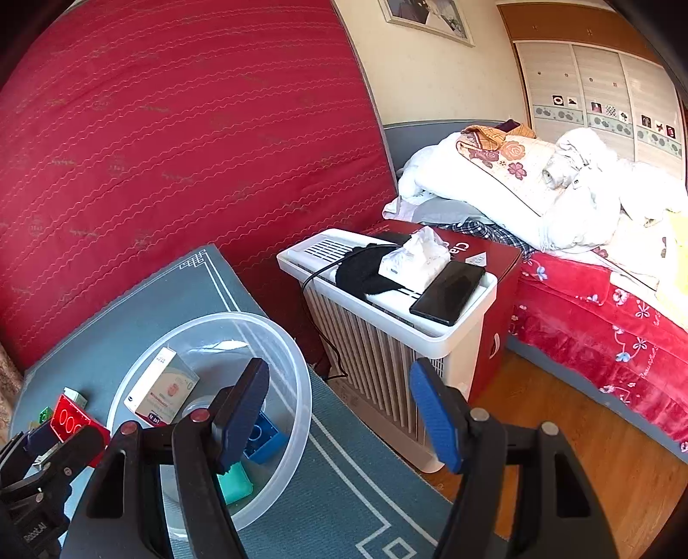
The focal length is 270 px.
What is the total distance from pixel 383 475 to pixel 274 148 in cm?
82.4

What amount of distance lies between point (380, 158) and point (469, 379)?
0.856 m

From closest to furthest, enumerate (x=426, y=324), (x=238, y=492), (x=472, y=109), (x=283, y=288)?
1. (x=238, y=492)
2. (x=426, y=324)
3. (x=283, y=288)
4. (x=472, y=109)

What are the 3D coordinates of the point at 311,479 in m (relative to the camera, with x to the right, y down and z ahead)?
(-0.020, 0.131, 0.153)

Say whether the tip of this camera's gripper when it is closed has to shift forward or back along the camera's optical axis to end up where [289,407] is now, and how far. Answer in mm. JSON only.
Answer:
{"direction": "forward", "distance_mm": 71}

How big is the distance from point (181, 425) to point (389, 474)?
144 mm

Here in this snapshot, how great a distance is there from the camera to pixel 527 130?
1066mm

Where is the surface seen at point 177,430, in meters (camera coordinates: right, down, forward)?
(-0.050, 0.042, 0.063)

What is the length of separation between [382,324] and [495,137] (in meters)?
0.973

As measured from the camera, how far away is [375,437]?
6.86 inches

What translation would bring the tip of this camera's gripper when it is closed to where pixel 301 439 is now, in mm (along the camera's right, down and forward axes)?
(-24, 54, 18)

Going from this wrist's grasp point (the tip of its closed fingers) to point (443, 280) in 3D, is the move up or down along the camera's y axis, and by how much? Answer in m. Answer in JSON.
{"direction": "up", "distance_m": 0.061}

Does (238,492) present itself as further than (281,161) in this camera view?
No

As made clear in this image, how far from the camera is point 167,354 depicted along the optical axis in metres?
0.209

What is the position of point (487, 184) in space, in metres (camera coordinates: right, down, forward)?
(0.524, -0.388, 0.765)

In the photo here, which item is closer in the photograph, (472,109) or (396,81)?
(396,81)

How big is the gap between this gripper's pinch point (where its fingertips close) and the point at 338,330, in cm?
52.6

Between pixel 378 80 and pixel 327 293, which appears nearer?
pixel 327 293

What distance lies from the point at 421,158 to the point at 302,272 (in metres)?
0.826

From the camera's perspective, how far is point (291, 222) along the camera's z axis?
80.4 cm

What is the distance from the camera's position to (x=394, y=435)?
72.9 centimetres

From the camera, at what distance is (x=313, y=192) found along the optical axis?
2.695 ft

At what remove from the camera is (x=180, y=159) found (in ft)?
1.819

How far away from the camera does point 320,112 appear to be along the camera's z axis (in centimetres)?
74.7

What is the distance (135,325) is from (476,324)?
60.9cm

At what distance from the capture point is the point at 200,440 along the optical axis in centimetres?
6.1

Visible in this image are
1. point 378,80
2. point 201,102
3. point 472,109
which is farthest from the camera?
point 472,109
